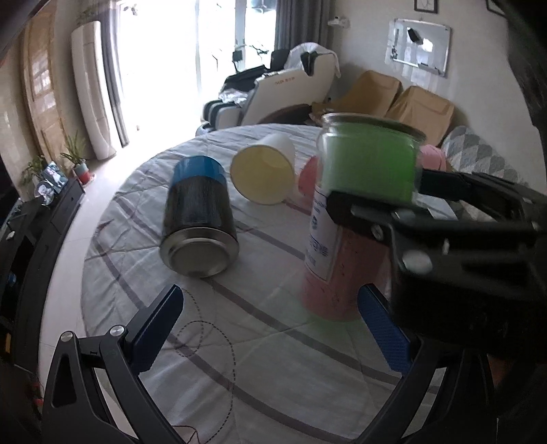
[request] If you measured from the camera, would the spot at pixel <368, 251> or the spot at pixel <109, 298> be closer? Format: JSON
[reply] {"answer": "spot at pixel <368, 251>"}
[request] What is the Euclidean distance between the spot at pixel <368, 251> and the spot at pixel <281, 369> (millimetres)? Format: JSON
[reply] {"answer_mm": 99}
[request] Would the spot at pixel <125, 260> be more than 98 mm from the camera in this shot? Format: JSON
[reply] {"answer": true}
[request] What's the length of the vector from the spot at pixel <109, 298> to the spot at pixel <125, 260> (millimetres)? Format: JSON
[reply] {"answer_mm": 44}
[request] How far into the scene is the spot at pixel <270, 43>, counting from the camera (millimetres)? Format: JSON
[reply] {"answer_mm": 1865}
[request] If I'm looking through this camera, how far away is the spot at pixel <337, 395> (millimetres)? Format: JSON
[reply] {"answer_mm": 105}
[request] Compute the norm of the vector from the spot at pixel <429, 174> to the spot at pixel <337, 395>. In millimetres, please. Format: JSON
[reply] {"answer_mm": 165}
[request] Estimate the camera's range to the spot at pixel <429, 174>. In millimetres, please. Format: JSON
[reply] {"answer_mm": 109}
